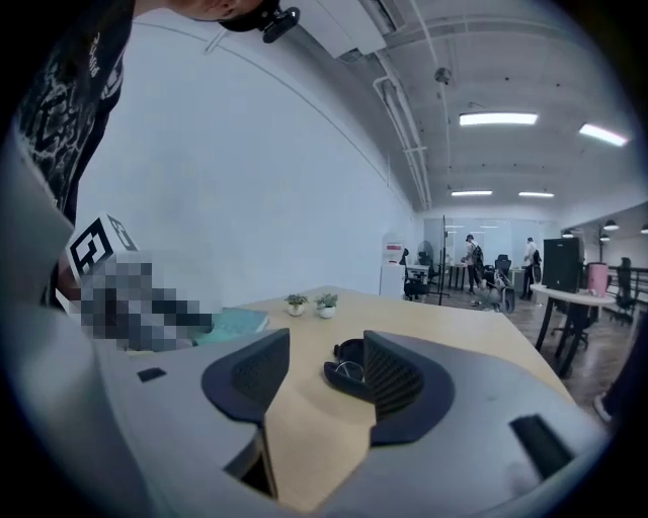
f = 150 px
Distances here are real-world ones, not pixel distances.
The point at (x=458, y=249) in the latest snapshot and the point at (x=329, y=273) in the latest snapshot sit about 4.4 metres from each other.
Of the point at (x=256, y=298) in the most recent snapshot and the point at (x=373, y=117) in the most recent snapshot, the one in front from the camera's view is the point at (x=256, y=298) in the most recent snapshot.
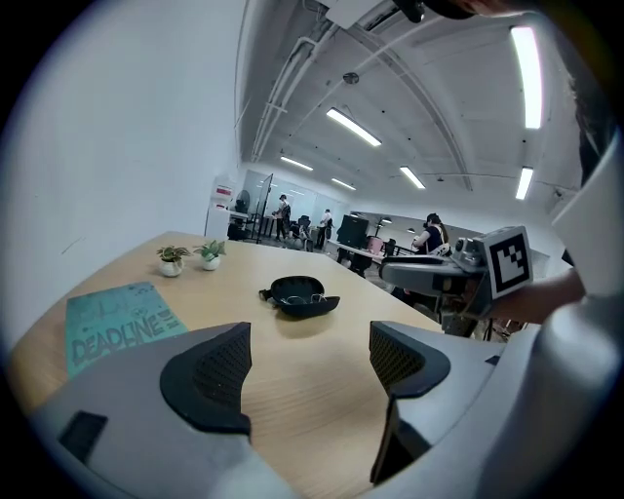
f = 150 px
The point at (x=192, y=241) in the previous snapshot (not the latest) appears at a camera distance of 0.5 metres.
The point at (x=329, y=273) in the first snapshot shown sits 1.2 metres from the camera.
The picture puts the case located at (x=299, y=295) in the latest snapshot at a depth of 0.4 metres.
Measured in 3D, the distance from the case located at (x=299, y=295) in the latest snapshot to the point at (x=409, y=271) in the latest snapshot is 0.3 metres.
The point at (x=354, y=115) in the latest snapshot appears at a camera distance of 2.5 metres.
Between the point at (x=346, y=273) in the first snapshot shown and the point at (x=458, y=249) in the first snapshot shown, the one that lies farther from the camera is the point at (x=458, y=249) in the first snapshot shown.
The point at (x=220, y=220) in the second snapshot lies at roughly 1.8 metres from the camera.
